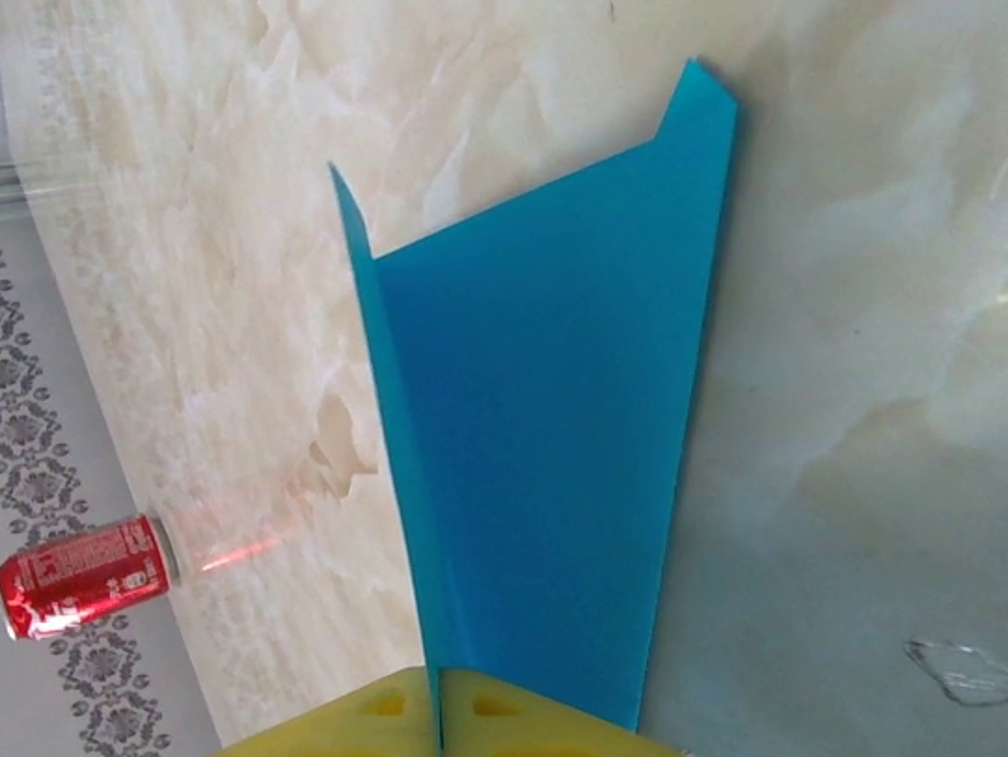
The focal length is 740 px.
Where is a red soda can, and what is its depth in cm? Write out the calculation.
Location: (60, 584)
Edges: (73, 536), (98, 616)
Size in the image = √((98 - 73)² + (616 - 536)²) = 84 px
Actual size ≈ 6.1 cm
Depth = focal length × actual size / size in the image = 740 × 6.1 / 84 = 53.7 cm
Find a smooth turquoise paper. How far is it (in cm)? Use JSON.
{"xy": [531, 329], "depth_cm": 11.5}
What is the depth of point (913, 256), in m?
0.071
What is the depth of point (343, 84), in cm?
15.1
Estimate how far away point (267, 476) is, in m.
0.280
